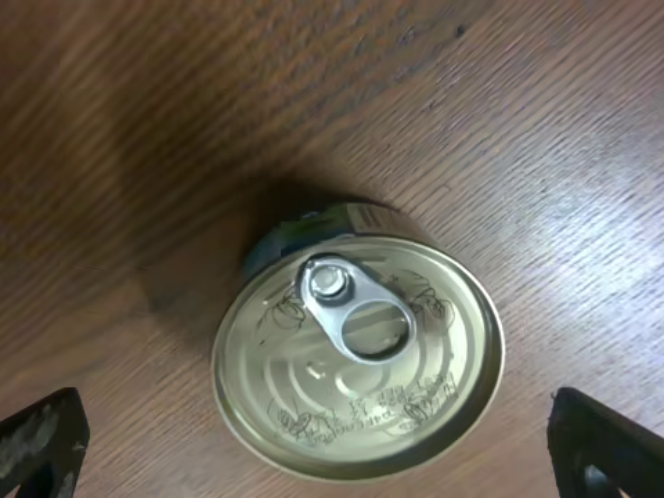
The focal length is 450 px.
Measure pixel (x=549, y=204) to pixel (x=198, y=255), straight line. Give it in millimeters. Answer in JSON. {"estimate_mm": 110}
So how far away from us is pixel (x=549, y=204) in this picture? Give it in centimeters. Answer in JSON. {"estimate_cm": 14.0}
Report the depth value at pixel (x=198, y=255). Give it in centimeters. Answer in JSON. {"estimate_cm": 13.7}
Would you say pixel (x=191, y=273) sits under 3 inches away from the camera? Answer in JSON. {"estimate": false}
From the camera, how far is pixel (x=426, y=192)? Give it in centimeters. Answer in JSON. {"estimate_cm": 13.6}
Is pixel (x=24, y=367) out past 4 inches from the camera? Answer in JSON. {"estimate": true}
